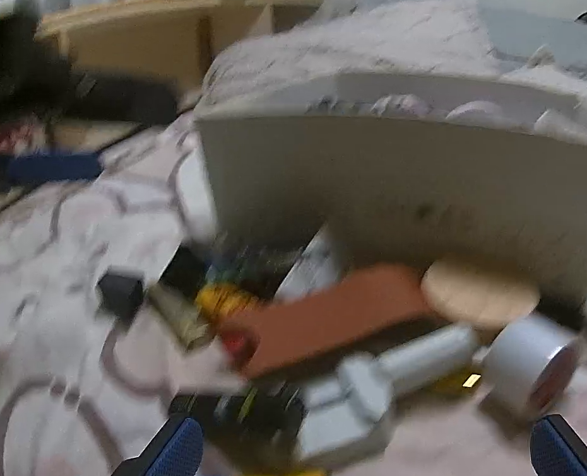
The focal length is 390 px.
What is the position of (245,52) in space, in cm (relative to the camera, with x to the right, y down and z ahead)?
(-11.4, -39.2, 75.5)

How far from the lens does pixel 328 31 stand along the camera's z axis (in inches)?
31.84

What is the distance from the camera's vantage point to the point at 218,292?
0.24 meters

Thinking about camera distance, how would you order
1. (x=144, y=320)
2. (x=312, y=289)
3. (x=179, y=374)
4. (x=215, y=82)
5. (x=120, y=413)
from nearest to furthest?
(x=120, y=413)
(x=179, y=374)
(x=312, y=289)
(x=144, y=320)
(x=215, y=82)

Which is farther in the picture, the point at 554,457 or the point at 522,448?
the point at 522,448

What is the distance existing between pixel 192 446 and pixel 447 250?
0.640 ft

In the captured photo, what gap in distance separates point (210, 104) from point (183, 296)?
1.730 feet

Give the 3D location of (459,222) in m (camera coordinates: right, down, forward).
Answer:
(0.100, -0.012, 0.222)

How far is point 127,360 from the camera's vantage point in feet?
0.70

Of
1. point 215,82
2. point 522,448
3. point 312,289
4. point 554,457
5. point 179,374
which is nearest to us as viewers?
point 554,457

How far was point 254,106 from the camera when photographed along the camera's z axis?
0.36 m

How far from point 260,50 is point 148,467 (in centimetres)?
81.5

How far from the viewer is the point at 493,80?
0.38 meters

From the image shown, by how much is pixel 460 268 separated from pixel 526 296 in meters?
0.04

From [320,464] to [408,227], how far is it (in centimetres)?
15.8

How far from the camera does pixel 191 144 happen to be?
1.875ft

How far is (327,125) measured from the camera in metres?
0.24

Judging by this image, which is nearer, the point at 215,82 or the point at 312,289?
the point at 312,289

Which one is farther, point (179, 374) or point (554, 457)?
point (179, 374)

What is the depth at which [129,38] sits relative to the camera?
37.17 inches

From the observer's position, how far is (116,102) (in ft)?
0.36

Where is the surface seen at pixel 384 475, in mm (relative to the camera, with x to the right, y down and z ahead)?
(34, 95, 131)

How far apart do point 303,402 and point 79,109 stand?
12.8 cm
